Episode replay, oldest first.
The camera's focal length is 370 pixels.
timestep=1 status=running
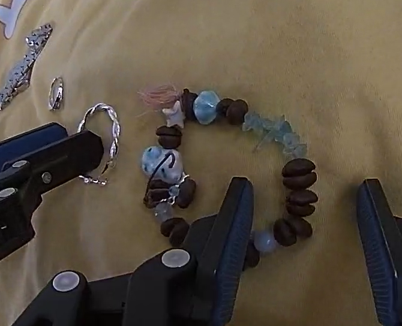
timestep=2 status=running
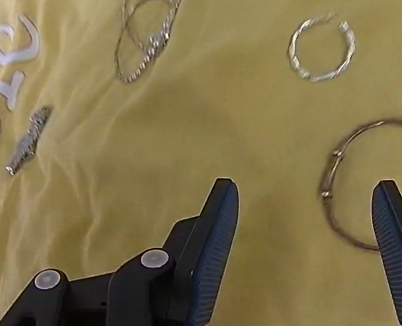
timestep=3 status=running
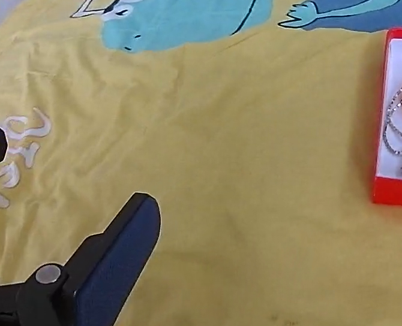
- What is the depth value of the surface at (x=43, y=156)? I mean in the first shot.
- 0.149 meters
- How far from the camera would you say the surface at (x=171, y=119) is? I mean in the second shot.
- 0.232 meters
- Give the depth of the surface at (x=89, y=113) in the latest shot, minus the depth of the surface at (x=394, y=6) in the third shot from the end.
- 0.367 meters
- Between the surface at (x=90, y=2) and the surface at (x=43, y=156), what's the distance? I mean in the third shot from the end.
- 0.107 meters
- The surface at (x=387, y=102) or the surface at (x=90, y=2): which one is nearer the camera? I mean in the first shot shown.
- the surface at (x=387, y=102)
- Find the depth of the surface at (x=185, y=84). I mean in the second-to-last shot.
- 0.234 meters
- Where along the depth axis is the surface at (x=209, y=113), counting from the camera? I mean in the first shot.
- 0.134 meters
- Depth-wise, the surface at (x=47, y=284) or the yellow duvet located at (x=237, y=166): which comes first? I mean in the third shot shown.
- the surface at (x=47, y=284)
